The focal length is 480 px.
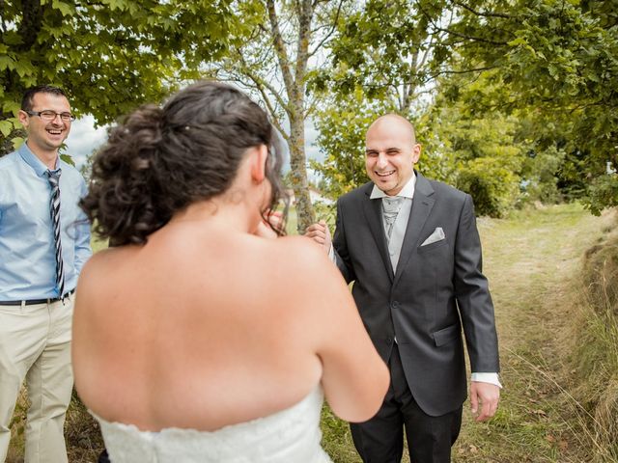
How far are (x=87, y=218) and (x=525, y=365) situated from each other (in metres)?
5.49

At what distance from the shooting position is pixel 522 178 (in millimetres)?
22391

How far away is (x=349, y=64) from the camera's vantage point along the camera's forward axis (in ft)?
18.6

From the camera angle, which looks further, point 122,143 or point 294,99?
point 294,99

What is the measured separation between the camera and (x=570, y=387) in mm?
4637

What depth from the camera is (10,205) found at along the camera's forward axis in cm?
291

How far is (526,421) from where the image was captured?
4.29 m

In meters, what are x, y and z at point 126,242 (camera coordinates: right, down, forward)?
(-0.46, 0.03, 1.19)

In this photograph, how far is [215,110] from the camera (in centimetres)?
117

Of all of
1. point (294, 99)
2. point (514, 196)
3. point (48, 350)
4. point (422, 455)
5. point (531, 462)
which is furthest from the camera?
point (514, 196)

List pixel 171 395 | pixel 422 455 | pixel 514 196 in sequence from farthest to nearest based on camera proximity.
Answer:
pixel 514 196
pixel 422 455
pixel 171 395

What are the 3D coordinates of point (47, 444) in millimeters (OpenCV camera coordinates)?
(-1645, 1341, 3002)

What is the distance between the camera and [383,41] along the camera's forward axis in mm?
5785

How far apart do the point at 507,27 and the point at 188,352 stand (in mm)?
5361

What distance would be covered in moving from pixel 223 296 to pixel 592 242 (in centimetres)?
992

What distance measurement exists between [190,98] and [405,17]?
516 centimetres

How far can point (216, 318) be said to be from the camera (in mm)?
1057

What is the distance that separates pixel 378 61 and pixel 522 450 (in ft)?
15.4

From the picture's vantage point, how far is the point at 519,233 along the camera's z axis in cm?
1538

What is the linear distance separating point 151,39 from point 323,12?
19.6 feet

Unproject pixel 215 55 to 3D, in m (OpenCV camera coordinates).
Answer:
(-1.01, -1.91, 5.16)

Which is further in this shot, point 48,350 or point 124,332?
point 48,350
